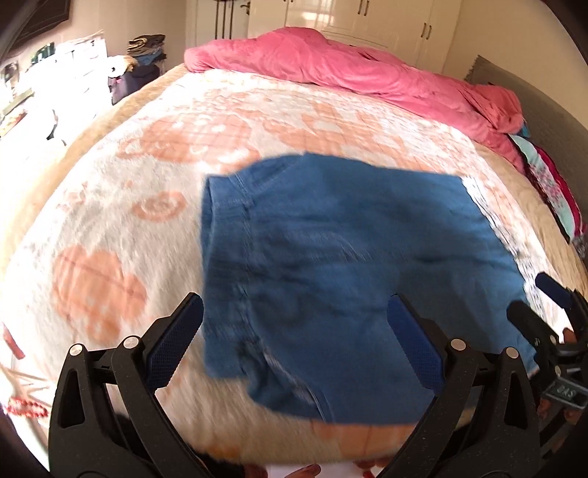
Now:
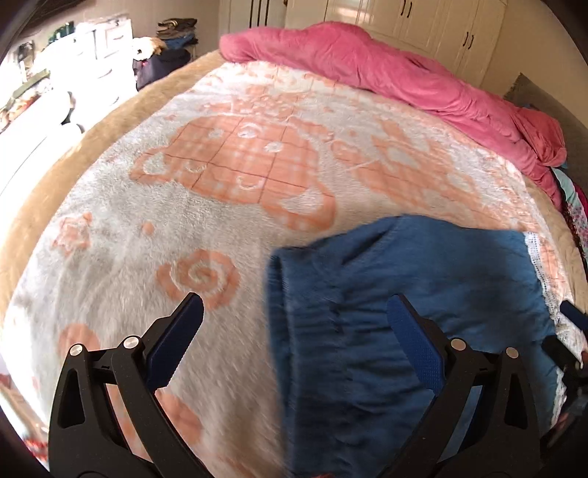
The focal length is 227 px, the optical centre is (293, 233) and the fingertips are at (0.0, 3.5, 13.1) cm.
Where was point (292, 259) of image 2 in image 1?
[217, 179]
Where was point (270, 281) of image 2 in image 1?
[204, 198]
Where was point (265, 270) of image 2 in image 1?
[201, 193]
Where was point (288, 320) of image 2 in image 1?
[212, 214]
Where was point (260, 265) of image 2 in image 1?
[200, 193]
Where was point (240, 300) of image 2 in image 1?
[185, 213]
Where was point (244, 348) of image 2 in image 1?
[183, 237]
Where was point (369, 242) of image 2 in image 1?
[275, 168]
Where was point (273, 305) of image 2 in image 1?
[204, 210]
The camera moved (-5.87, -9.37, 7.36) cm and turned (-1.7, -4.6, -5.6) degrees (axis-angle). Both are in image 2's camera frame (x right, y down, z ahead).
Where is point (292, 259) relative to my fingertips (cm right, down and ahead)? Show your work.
Same point in image 1: (217, 179)
Lens distortion: small
Without the rotation = (217, 179) rotated by (1.7, 4.6, 5.6) degrees = (242, 167)
Disparity in y = 167 - 259 = -92 px
Pixels from centre = 167 - 233 = -66 px
Depth = (focal length · move down - pixels from centre · move ahead) / disparity = (227 · (-9.37) - (-66) · 7.36) / (-92) = (-2126.99 - (-485.76)) / (-92) = -1641.23 / (-92) = 17.8 cm
Right of the camera = (x - centre x) · depth / focal length = (292 - 293) · 17.8 / 227 = -0.1 cm
Down from the camera = (y - centre y) · depth / focal length = (259 - 233) · 17.8 / 227 = 2.0 cm
From the fingertips = (right, down, depth) - fingertips = (-0.1, 2.0, 17.8) - (0.0, 3.5, 13.1) = (-0.1, -1.5, 4.7) cm
Between the fingers? no
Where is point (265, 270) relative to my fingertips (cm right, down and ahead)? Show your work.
Same point in image 1: (201, 193)
Lens distortion: too large to triangulate
Depth ≈ 18.4 cm
Right of the camera = (x - centre x) · depth / focal length = (265 - 293) · 18.4 / 227 = -2.3 cm
Down from the camera = (y - centre y) · depth / focal length = (270 - 233) · 18.4 / 227 = 3.0 cm
From the fingertips = (right, down, depth) - fingertips = (-2.3, 3.0, 18.4) - (0.0, 3.5, 13.1) = (-2.3, -0.5, 5.3) cm
Between the fingers? no
